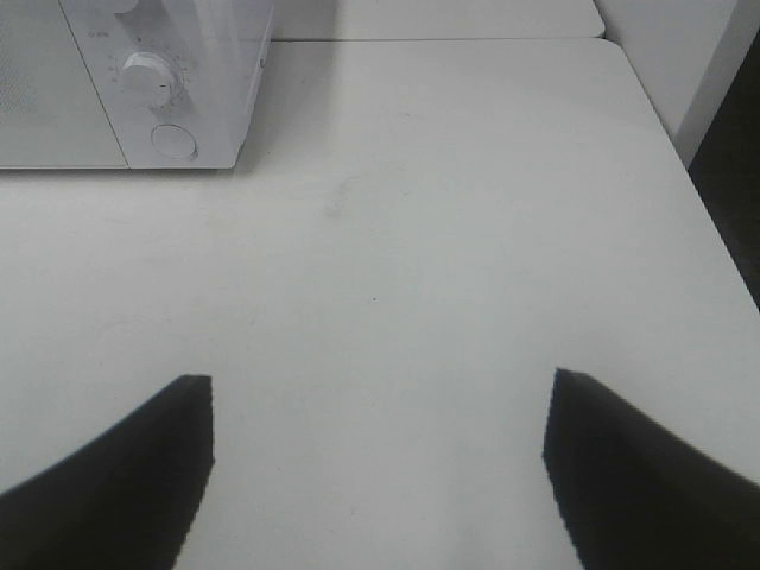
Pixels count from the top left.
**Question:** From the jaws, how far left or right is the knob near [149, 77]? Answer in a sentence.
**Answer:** In the left-right direction, the knob near [149, 77] is displaced from the claw by 0.160 m left.

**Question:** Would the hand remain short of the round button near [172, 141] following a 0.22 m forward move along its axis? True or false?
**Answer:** true

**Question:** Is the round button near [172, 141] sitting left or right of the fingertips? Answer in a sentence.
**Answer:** Relative to the gripper, the round button near [172, 141] is on the left.

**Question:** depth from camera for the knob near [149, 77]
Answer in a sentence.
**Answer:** From the viewpoint of this photo, the knob near [149, 77] is 0.431 m away.

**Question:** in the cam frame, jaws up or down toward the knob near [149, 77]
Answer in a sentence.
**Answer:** Seen from the hand camera, aiming at the knob near [149, 77] calls for a shift up.

